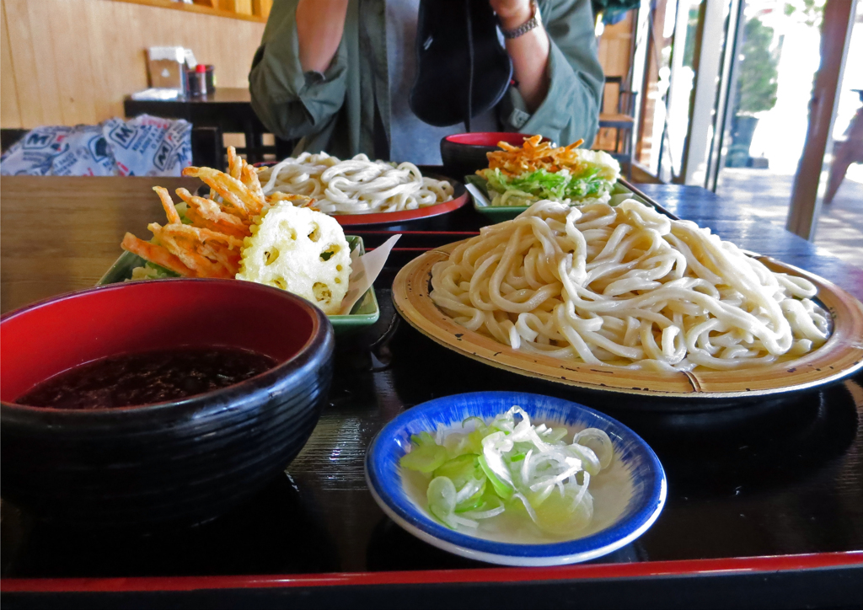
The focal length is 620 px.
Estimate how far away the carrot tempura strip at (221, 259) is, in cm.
36.5
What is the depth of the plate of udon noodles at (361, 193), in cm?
67.3
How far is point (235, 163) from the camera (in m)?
0.409
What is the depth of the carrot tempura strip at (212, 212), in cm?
37.1
